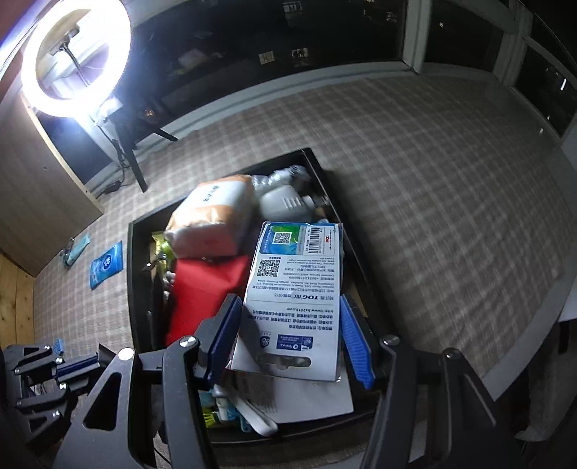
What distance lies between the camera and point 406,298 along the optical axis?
247 mm

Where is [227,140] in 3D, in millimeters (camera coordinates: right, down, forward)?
(-125, -202, 405)

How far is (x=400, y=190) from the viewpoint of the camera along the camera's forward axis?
0.307 meters

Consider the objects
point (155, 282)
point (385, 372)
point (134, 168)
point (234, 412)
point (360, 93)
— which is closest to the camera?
point (385, 372)

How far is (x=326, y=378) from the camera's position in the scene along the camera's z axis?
91mm

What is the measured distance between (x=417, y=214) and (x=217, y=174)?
338 mm

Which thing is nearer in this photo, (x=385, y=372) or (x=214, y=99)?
(x=385, y=372)

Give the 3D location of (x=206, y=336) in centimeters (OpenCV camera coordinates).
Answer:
(-3.3, 3.8, 7.9)

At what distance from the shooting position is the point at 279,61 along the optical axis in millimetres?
436

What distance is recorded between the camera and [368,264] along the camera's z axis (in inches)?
8.98

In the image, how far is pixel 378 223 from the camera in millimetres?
292

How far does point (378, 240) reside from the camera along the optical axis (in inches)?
11.13

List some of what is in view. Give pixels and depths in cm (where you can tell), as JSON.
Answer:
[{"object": "wooden panel", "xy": [39, 202]}, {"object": "blue wipes pack", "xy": [106, 265], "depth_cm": 33.3}, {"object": "black container", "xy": [139, 274], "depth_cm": 28.1}, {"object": "white printed card pack", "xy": [292, 299], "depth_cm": 11.8}, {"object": "light blue packet", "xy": [77, 249]}, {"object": "ring light", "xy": [72, 54]}]

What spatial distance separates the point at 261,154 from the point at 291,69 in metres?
0.317

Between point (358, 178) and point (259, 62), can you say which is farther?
point (259, 62)

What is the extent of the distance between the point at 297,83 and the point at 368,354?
1.894 ft

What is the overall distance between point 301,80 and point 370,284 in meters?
0.505

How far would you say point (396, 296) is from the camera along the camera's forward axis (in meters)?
0.251
